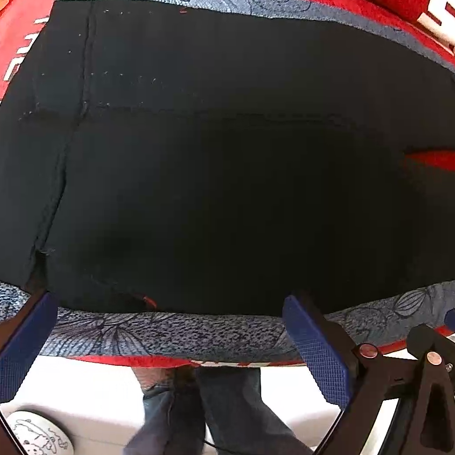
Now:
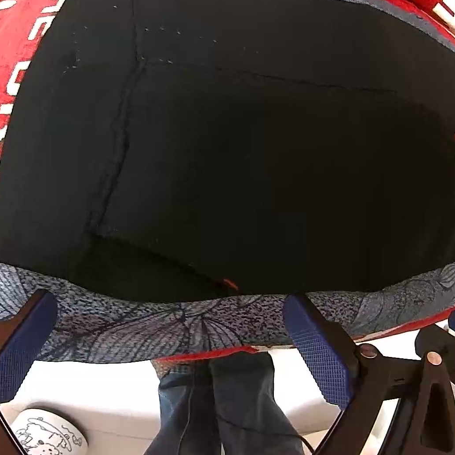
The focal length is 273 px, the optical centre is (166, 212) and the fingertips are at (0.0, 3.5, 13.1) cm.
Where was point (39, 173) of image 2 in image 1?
[1, 200]
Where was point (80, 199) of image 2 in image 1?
[29, 224]
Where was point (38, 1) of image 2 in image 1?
[15, 41]
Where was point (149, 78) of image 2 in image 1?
[91, 120]
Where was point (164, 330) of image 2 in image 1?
[83, 333]
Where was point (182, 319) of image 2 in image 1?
[100, 327]
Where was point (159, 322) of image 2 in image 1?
[82, 327]
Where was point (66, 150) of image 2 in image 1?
[21, 182]
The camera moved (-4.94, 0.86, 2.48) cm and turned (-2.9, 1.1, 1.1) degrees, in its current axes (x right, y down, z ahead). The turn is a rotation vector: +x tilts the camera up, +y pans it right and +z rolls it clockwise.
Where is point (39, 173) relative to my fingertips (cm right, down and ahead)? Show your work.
Match in image 1: (1, 200)
Lens distortion: too large to triangulate
Depth: about 14.1 cm
Right of the camera: about -7.1 cm
Down from the camera: about -2.2 cm
From the fingertips = (right, down, depth) - fingertips = (-7.1, -2.2, 14.1) - (0.0, 3.5, 13.1) = (-7.1, -5.7, 1.0) cm
Is that point where the fingertips would close? no
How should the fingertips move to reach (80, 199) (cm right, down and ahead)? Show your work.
Match in image 1: (29, 224)
Lens distortion: too large to triangulate
Depth: about 14.1 cm
Right of the camera: about -4.6 cm
Down from the camera: about -0.7 cm
From the fingertips = (right, down, depth) - fingertips = (-4.6, -0.7, 14.1) - (0.0, 3.5, 13.1) = (-4.6, -4.2, 1.0) cm
Is that point where the fingertips would close? no
